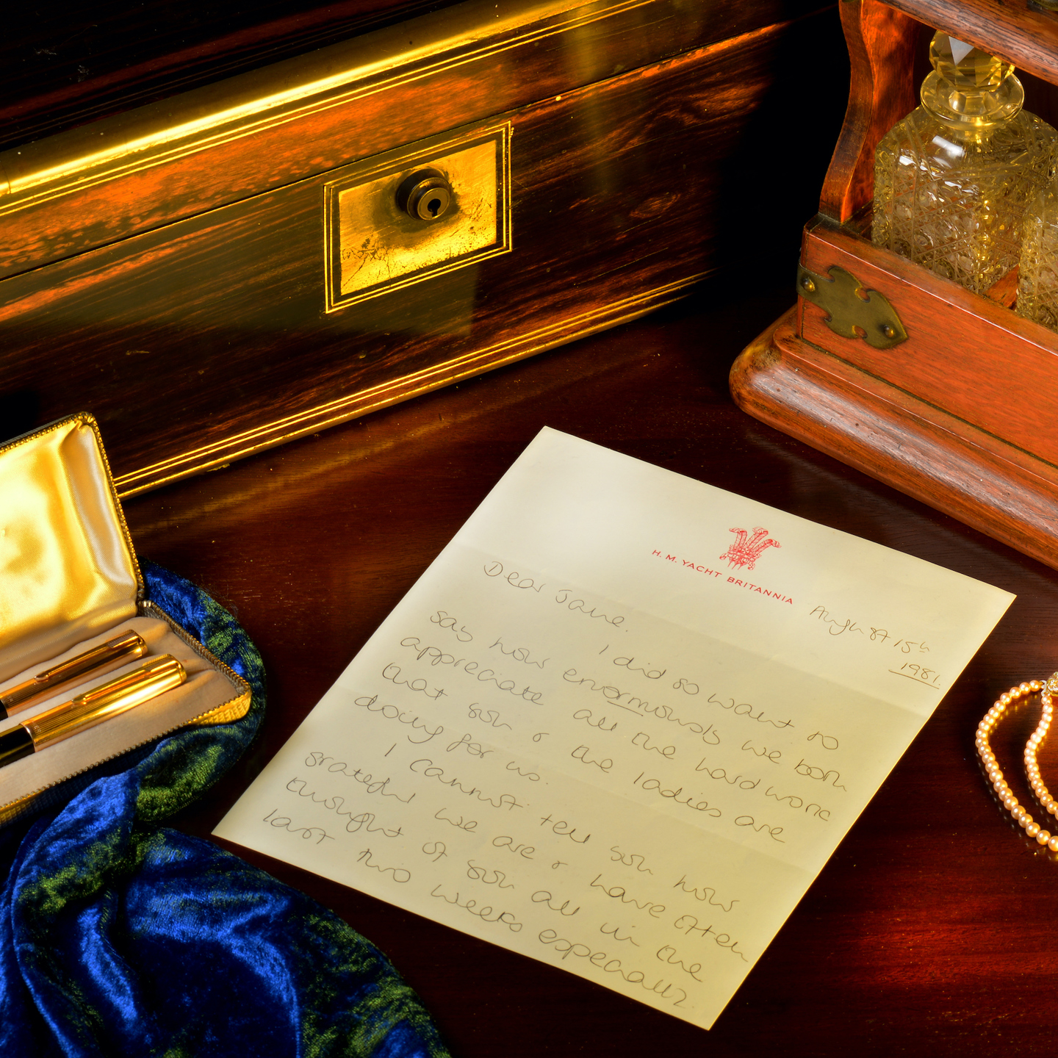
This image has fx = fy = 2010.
the cream letter paper depth value = 0.64 meters
the pen clip at (x=89, y=659) depth (from camera) = 0.65 meters
which farther the spot at pixel (x=818, y=266) or the spot at pixel (x=778, y=851) = the spot at pixel (x=818, y=266)
depth reading for the brass hinge plate = 0.71 meters
the faceted glass stopper at (x=969, y=86) camera distance = 0.67 meters
depth at the spot at pixel (x=991, y=486) = 0.69 meters
the spot at pixel (x=677, y=743) distance to camera = 0.64 meters
